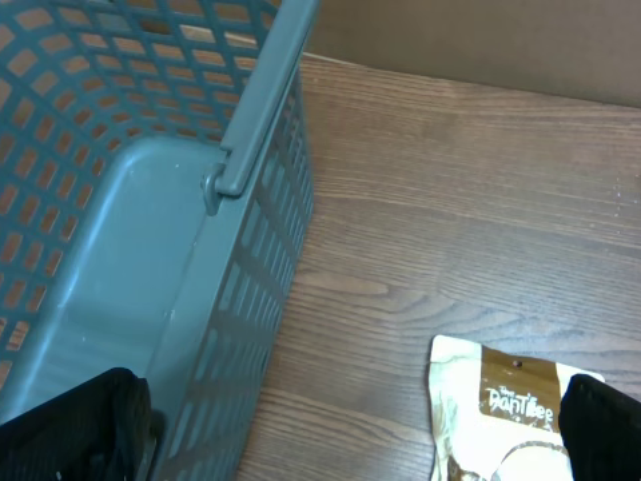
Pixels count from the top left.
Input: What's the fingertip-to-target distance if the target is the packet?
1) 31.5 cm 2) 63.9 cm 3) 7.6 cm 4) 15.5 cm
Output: 1)
